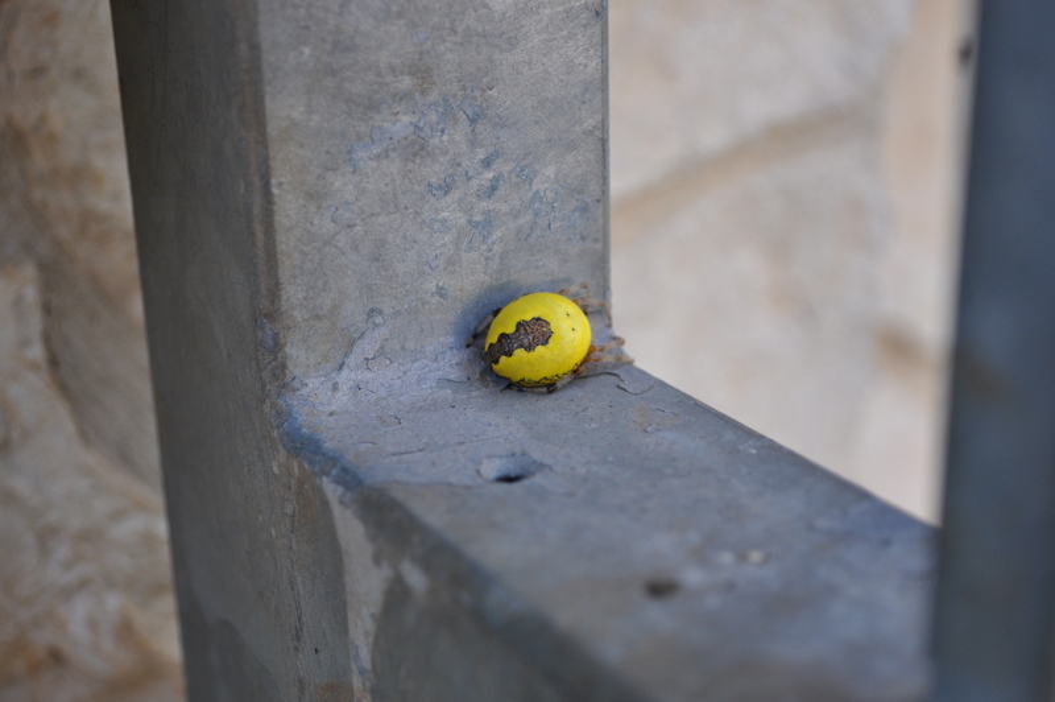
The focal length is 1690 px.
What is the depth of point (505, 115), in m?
0.212
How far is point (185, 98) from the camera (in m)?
0.209
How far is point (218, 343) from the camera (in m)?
0.217
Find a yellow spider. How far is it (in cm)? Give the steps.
Location: (545, 341)
Edge pixels: (471, 341), (623, 342)
Apparent span = √((623 − 471)² + (342 − 341)²) = 152 px
Actual span ≈ 1.9 cm
Distance from the camera = focal length × actual span / apparent span = 1690 × 1.9 / 152 = 21.1 cm
